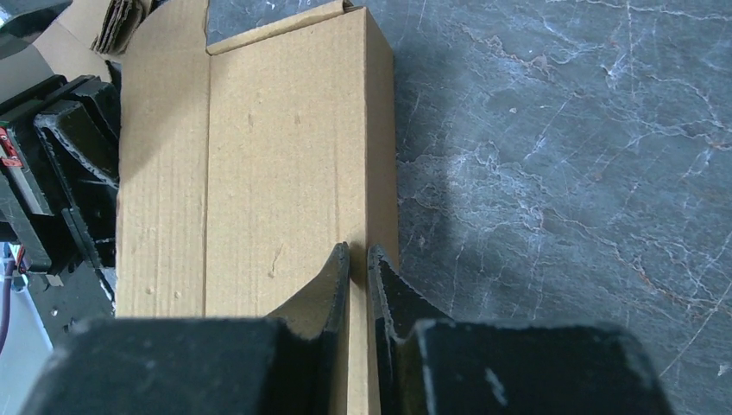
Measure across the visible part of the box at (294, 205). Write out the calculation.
Real size ≈ 15.0 cm
Edges: (119, 202), (396, 208)
Size in pixels = √((396 − 119)² + (208 − 202)²) = 277 px
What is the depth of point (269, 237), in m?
0.168
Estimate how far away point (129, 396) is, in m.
0.030
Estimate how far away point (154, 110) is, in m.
0.201
